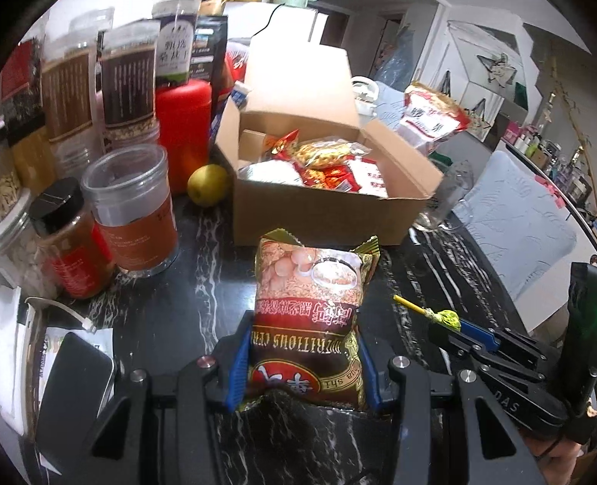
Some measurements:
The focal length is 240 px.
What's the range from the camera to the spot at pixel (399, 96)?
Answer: 76.8 cm.
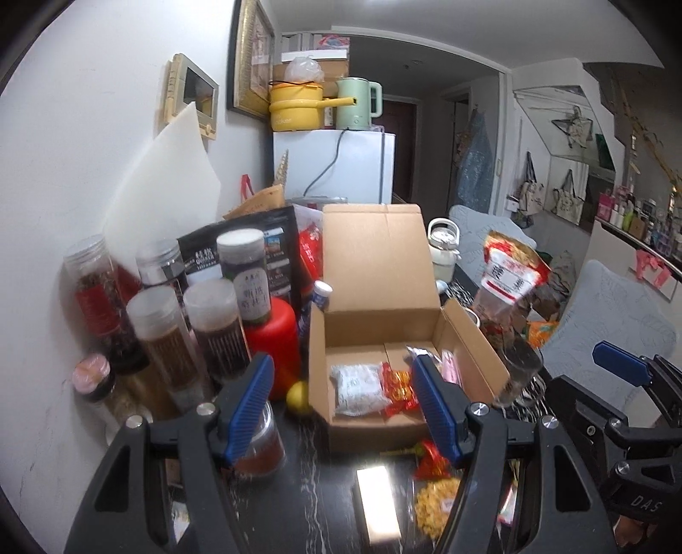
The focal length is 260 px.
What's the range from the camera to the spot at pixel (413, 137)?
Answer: 338.9 cm.
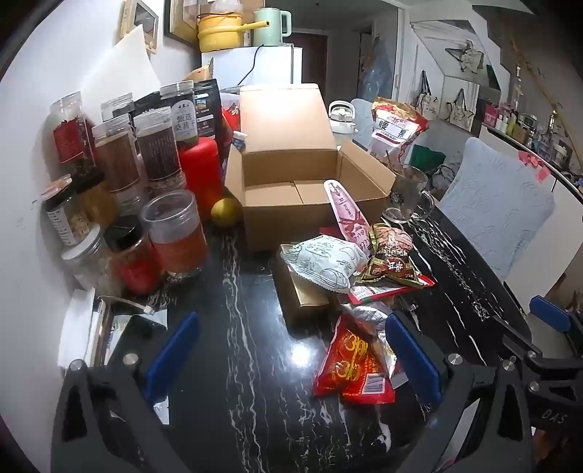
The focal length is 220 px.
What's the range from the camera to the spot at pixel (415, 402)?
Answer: 18.2 cm.
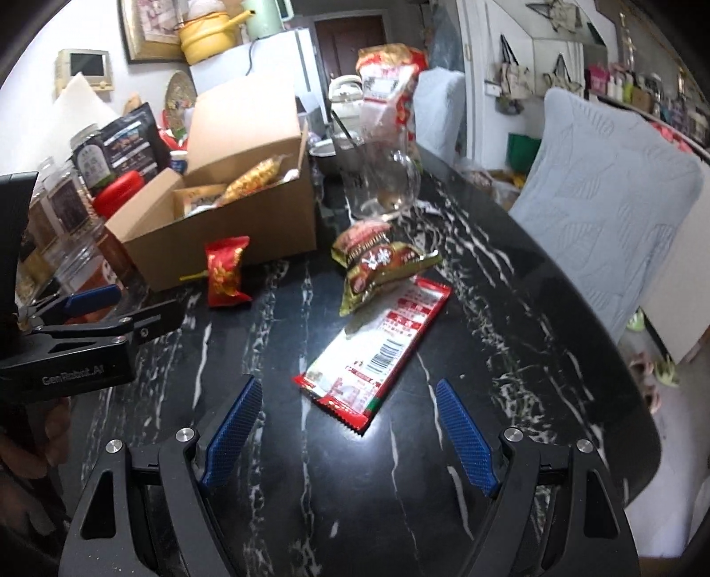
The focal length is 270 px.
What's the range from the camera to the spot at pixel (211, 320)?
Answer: 25.0 cm.
